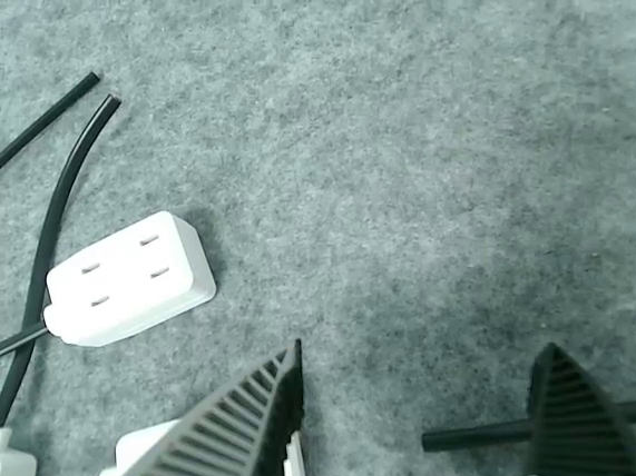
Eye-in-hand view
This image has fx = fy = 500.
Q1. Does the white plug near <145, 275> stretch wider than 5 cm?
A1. no

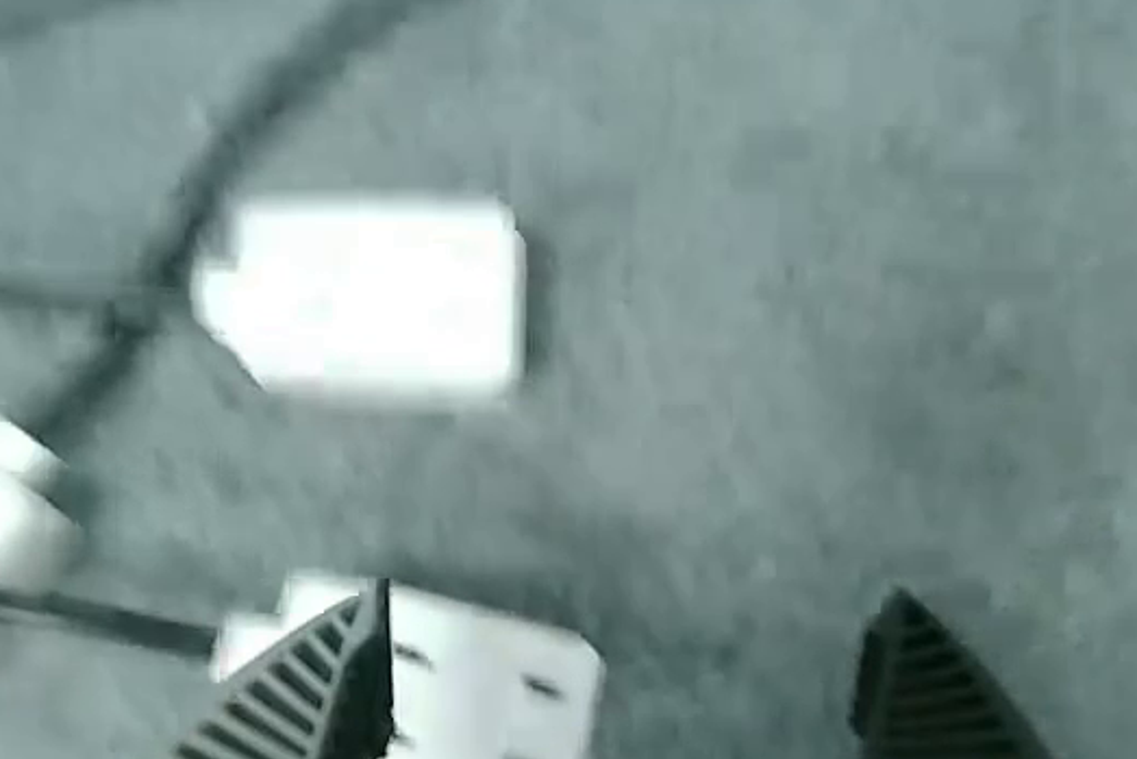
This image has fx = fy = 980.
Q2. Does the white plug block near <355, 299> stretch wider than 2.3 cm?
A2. yes

